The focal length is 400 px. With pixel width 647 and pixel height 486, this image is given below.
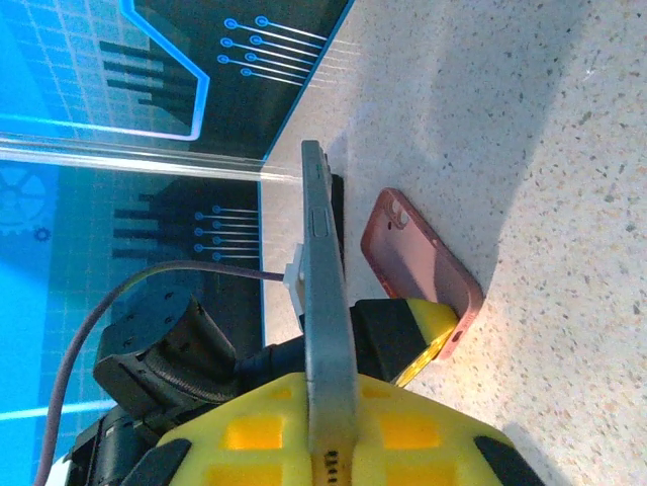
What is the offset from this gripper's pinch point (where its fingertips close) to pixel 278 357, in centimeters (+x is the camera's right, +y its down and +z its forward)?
(-3.3, 4.1, 17.9)

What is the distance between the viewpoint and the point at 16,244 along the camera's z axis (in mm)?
759

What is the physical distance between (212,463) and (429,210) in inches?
11.26

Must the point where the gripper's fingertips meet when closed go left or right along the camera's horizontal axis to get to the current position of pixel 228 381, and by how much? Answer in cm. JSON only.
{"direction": "left", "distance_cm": 6.4}

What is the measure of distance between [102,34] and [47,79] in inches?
6.33

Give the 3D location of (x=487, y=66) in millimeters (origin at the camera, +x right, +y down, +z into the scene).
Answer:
(109, -121, 263)

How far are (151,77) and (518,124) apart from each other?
2.006 feet

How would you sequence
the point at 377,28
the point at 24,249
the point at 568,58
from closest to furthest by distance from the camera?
the point at 568,58
the point at 377,28
the point at 24,249

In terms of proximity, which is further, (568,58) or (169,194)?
(169,194)

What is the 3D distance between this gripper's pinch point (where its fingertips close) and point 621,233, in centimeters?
16.9

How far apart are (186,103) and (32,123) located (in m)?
0.304

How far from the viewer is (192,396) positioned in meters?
0.238

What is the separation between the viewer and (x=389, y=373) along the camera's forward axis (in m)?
0.248

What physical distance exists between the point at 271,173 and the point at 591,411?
704 mm

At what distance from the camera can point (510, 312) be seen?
0.241 metres

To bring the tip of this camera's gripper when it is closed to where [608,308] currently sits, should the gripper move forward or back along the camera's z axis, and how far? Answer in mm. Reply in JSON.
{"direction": "forward", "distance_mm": 94}

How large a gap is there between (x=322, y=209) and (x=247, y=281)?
2.715ft

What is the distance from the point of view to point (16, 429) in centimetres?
69.4

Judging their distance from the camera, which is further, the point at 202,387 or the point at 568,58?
the point at 202,387

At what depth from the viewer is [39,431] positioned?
706 mm

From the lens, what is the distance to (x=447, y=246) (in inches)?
11.70

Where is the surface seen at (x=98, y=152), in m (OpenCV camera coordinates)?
(-0.478, -0.200, 0.829)

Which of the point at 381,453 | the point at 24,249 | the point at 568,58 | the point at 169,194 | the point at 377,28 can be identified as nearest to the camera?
the point at 381,453

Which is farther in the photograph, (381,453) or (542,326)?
(542,326)

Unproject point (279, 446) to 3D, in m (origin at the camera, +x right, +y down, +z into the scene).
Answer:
(-0.007, 0.031, 0.061)

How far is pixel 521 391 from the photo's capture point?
9.12 inches

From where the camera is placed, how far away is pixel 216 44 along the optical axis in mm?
585
